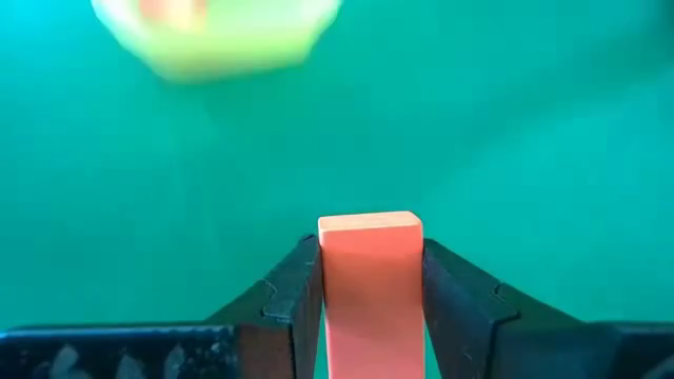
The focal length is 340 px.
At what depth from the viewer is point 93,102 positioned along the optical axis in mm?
188

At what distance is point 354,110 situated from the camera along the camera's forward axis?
225 millimetres

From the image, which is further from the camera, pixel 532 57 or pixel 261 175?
pixel 532 57

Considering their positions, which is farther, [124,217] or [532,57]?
[532,57]

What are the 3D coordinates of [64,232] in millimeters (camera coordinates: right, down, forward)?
(-143, 21, 175)

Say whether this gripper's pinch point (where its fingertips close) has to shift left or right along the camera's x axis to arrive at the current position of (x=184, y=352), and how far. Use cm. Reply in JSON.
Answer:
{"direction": "left", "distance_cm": 2.6}

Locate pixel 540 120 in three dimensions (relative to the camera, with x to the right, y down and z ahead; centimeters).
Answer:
(15.6, -5.6, 26.3)

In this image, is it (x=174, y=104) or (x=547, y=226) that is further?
(x=547, y=226)

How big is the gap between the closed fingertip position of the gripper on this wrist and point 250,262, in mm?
107

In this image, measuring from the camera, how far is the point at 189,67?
202mm

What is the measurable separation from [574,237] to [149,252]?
291 millimetres

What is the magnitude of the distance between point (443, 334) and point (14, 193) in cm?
21.4

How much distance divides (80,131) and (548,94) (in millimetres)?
322

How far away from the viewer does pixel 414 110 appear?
237 millimetres

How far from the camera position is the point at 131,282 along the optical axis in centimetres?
17.9

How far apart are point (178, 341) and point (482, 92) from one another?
0.266 meters

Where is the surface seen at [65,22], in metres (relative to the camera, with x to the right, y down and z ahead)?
(-0.154, -0.095, 0.189)

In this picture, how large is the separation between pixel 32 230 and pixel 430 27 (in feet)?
0.898

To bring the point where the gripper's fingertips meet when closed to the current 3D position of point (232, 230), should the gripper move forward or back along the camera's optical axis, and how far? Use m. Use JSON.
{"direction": "forward", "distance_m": 0.086}

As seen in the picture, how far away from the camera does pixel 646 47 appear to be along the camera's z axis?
0.995 feet

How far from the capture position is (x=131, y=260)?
181 millimetres

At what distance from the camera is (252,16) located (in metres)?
0.215

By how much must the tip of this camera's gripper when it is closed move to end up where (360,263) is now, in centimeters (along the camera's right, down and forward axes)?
(-0.5, 0.0, -1.9)

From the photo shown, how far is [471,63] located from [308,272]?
0.234 meters

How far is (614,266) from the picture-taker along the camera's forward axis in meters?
0.262
